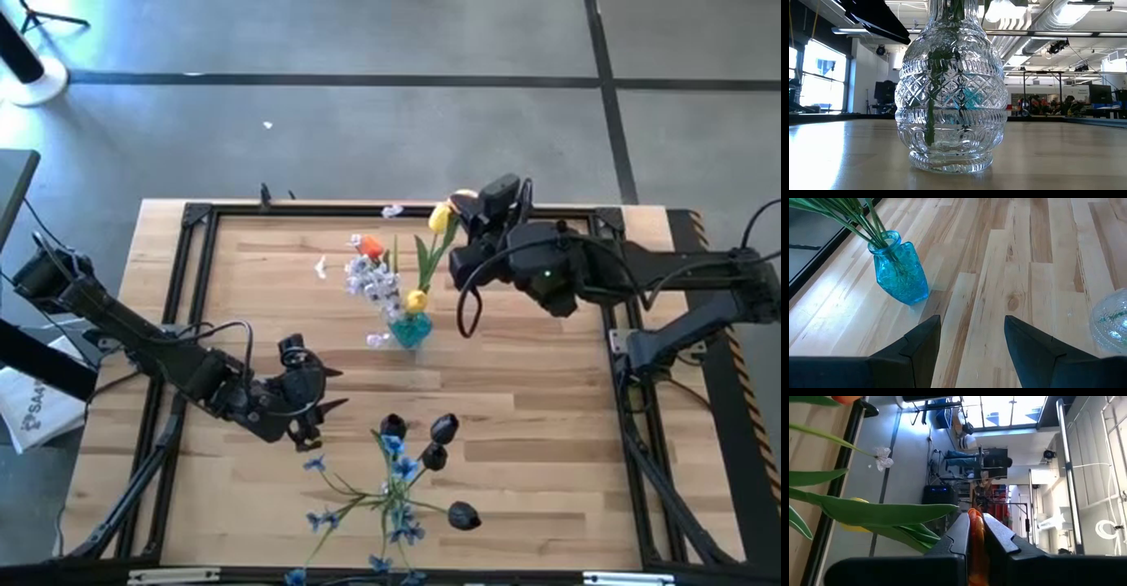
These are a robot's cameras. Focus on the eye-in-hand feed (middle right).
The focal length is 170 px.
**The blue vase seen at column 898, row 270, relative to the gripper: left side or right side?
[A] left
[B] right**
[A] left

**Along the tool's pointing axis, how far past the tip is the blue vase seen at column 898, row 270?
[A] 31 cm
[B] 21 cm
[C] 15 cm
[D] 10 cm**
[C] 15 cm

